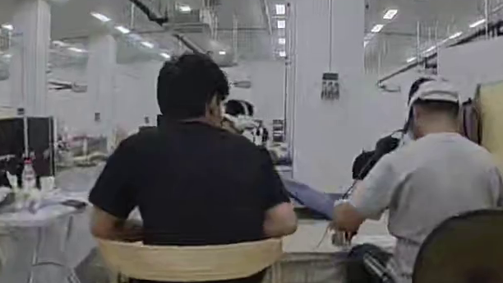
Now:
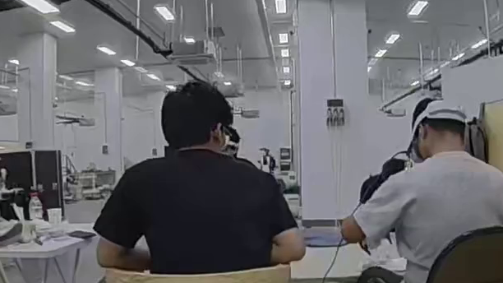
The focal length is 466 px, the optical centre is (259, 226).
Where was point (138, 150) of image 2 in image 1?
[130, 118]
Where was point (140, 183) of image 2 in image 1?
[135, 155]
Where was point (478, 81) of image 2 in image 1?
[475, 61]
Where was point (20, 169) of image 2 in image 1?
[12, 136]
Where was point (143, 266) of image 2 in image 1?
[136, 237]
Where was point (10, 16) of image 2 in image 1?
out of view
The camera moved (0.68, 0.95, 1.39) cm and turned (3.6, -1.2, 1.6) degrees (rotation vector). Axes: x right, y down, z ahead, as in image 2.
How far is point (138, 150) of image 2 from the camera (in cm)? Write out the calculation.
Same point in image 1: (130, 118)
Lens distortion: too large to triangulate
Depth ≈ 815.4 cm
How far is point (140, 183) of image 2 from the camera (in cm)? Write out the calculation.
Same point in image 1: (135, 155)
Lens distortion: small
Corrected for the turn = (135, 155) rotated by (-3.6, 1.2, -1.6) degrees = (145, 188)
Disparity in x = 145 − 140 = 5 px, too small to triangulate
Depth ≈ 124.1 cm
